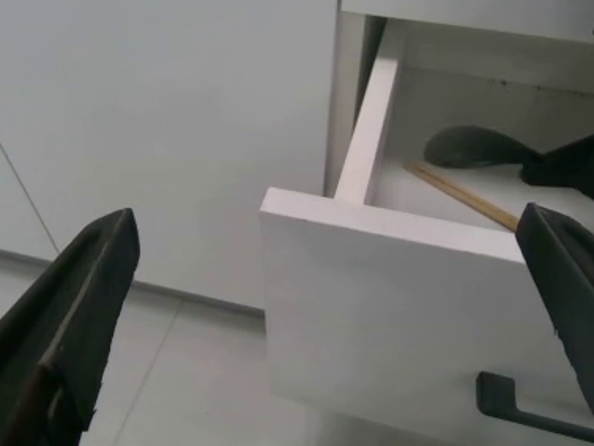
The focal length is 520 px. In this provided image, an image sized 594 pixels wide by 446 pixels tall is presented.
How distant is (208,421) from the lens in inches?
29.91

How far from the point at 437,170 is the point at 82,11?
0.379m

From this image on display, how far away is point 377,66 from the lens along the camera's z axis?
0.431 metres

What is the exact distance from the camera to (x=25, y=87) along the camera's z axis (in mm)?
540

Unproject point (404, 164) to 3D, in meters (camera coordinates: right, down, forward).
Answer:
(0.116, -0.063, 0.564)

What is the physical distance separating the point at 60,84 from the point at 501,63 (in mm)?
517

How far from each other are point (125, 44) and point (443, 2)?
0.918 ft

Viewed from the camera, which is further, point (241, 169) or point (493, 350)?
point (241, 169)

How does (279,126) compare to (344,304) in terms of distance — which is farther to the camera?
(279,126)

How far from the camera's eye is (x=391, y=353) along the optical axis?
13.00 inches

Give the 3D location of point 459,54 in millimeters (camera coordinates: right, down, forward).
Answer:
(205, -212, 659)

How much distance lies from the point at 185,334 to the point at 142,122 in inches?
16.55

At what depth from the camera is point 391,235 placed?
0.241 metres

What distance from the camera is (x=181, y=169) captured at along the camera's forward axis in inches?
22.54

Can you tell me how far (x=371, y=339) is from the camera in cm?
32.2

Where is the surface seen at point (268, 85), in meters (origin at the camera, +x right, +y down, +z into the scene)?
(-0.026, -0.123, 0.469)

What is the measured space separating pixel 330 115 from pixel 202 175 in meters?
0.171

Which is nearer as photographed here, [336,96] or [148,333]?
[336,96]

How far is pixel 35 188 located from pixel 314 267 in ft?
1.731

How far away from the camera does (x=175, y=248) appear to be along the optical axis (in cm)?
68.2

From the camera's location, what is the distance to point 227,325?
0.850 metres

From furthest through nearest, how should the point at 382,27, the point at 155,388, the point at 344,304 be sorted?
the point at 155,388
the point at 382,27
the point at 344,304

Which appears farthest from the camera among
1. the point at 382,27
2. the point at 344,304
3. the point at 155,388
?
the point at 155,388
